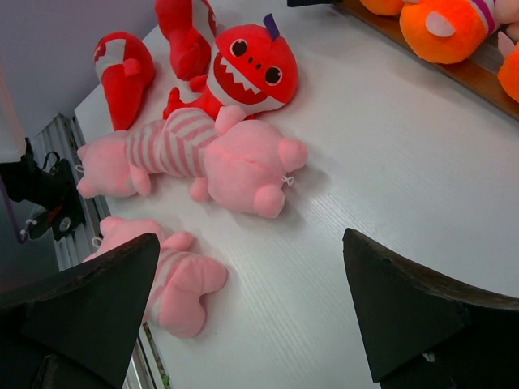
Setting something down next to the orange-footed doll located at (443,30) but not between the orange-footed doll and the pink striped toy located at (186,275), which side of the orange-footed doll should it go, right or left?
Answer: right
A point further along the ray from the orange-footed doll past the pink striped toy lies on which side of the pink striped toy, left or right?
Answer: left
